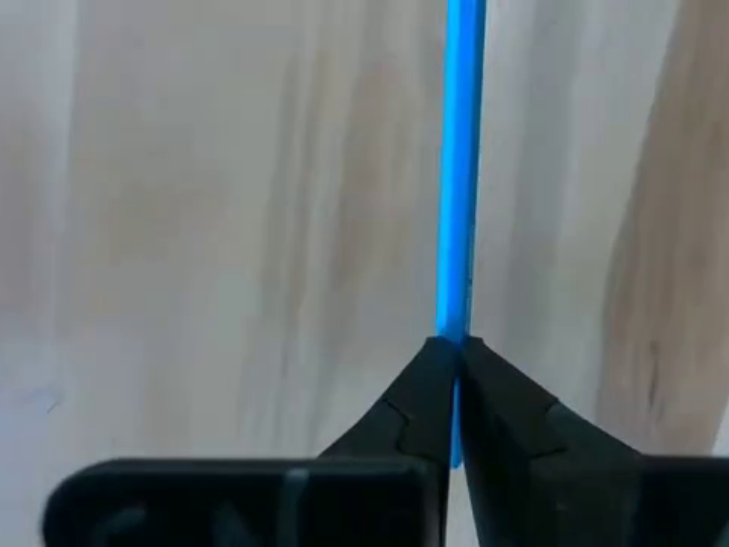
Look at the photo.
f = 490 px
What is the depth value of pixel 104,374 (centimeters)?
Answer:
13.1 cm from the camera.
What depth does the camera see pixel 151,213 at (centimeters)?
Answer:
I'd estimate 12.3 cm.
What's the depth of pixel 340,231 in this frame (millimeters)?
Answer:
Its depth is about 122 mm.
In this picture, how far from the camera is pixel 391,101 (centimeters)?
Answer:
Its depth is about 11.6 cm.
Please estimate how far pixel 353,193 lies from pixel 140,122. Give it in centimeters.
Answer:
Straight line: 5.1 cm.
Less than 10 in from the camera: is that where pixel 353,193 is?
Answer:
yes
